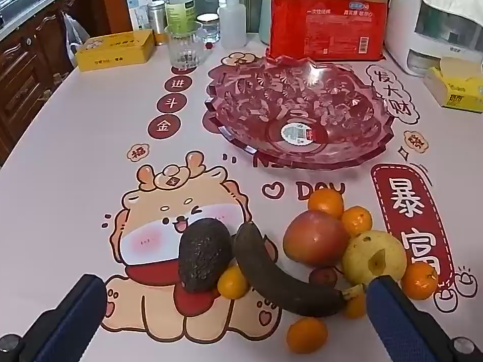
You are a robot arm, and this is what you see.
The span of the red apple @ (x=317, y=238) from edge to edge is 65 mm.
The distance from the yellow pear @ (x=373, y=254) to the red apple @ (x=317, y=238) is 63 mm.
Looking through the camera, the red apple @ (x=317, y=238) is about 302 mm away.
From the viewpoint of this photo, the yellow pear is 291 mm away.
